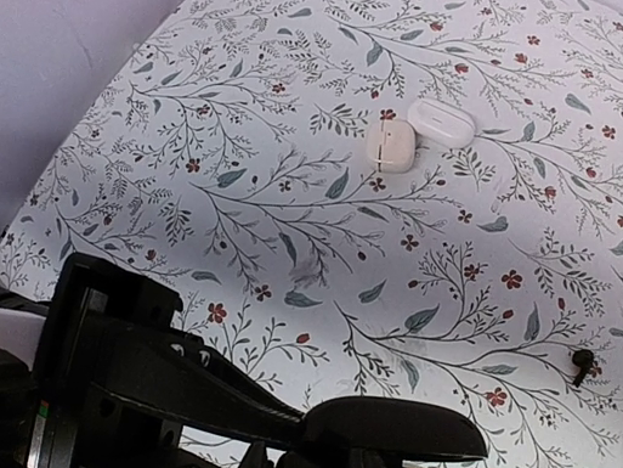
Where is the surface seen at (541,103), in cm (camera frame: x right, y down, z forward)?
(23.6, -13.5, 36.9)

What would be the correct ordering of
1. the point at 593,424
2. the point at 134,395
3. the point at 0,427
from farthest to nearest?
the point at 593,424
the point at 134,395
the point at 0,427

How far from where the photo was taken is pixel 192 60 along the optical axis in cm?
49.7

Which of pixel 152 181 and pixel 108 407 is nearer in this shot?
pixel 108 407

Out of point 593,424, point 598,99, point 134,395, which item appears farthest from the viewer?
point 598,99

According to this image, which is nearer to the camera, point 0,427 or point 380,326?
point 0,427

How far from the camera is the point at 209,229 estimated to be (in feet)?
1.283

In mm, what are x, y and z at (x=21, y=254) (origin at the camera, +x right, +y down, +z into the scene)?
(-371, 24, 440)

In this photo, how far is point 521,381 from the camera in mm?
282

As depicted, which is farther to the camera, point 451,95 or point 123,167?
point 123,167

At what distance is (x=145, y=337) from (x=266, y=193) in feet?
0.959

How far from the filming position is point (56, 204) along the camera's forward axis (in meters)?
0.456

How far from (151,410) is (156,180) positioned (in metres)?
0.367

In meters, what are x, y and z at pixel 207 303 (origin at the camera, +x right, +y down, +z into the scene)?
(-0.094, 0.062, 0.362)

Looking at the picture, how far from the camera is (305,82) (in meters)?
0.438

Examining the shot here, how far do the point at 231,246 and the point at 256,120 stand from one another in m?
0.143

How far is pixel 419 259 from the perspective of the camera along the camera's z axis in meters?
0.337

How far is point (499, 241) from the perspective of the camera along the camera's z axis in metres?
0.328

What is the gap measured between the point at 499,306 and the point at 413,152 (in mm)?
154

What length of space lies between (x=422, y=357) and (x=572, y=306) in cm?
13.6

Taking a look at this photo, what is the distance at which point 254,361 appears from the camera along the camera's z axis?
333mm

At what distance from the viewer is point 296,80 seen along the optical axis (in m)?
0.441

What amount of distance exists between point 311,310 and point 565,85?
0.356m
